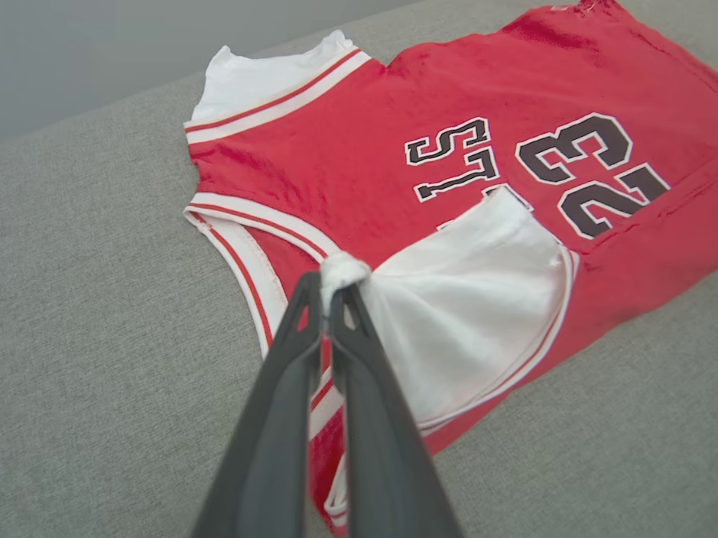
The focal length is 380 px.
From where this photo was taken, how far away is the spot at column 534, row 135? Use a full sentence.
The camera depth at the spot at column 534, row 135 is 28.1 centimetres.
So how far away from us is the spot at column 684, row 189 in this picture? Use a full sentence.
The camera sees the spot at column 684, row 189 at a depth of 26.9 centimetres.
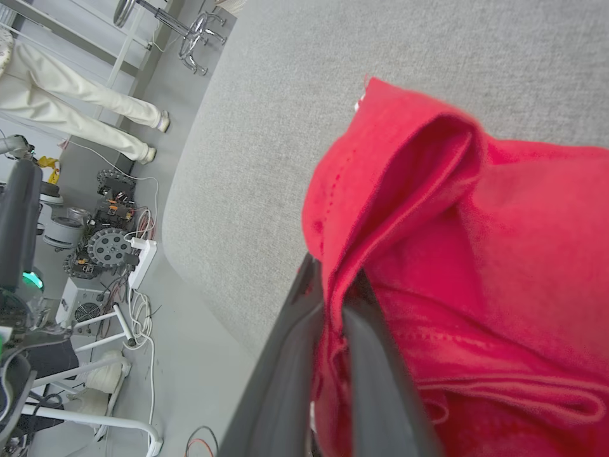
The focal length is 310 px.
From where this photo was taken, how far away is the spot at column 556, row 53? Use a full sentence.
The camera depth at the spot at column 556, row 53 is 13.1 centimetres.
So how far away from us is the spot at column 201, row 74 in this picture? Use a full sentence.
The camera sees the spot at column 201, row 74 at a depth of 186.7 centimetres.
